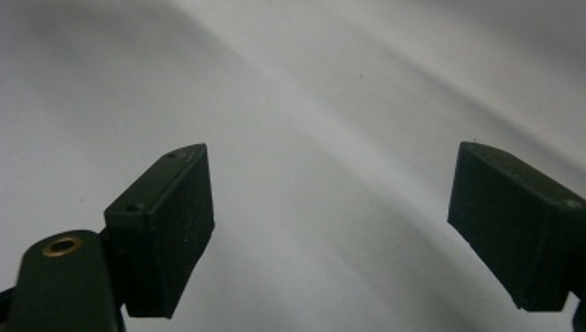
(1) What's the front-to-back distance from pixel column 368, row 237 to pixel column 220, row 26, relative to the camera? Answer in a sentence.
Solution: Seen from the camera, pixel column 220, row 26 lies further off than pixel column 368, row 237 by about 2.6 inches.
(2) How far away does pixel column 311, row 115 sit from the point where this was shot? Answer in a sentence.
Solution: By my estimate, pixel column 311, row 115 is 6.3 inches from the camera.
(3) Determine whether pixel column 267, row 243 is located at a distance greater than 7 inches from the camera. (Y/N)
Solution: N
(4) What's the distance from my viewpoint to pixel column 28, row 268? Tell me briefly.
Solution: The camera depth at pixel column 28, row 268 is 2.5 inches.
